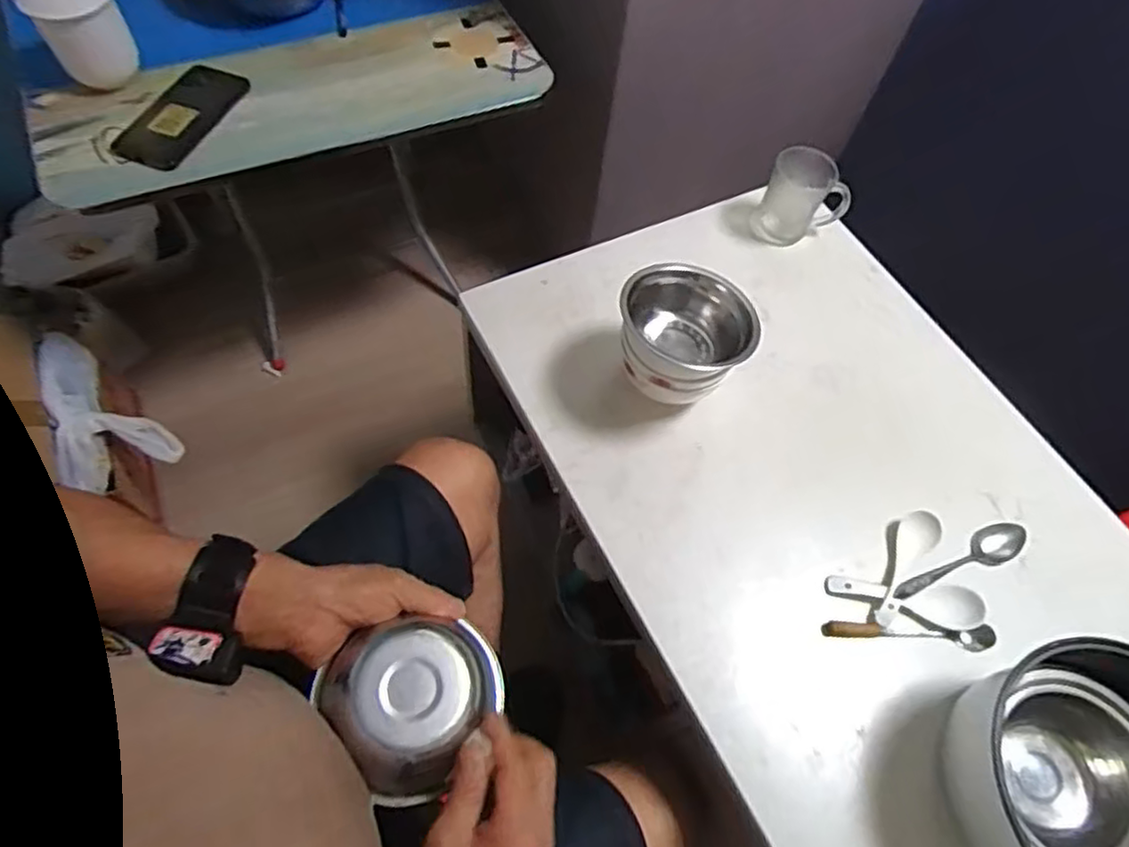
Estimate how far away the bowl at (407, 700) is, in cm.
46.0
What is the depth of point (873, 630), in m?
0.602
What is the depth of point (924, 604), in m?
0.609
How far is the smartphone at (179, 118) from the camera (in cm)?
73.7
